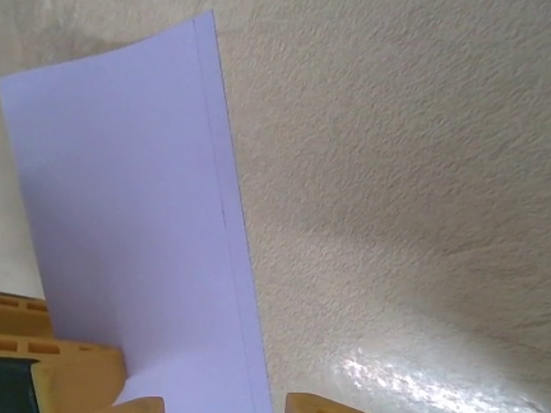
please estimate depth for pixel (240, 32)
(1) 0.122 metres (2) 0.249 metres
(1) 0.122 metres
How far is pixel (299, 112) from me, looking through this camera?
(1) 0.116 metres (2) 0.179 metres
(1) 0.116 metres
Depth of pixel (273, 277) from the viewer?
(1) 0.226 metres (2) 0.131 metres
(2) 0.131 metres
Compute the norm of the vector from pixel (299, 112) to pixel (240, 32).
0.025 metres.
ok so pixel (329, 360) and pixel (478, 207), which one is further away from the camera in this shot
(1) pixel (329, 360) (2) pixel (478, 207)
(1) pixel (329, 360)
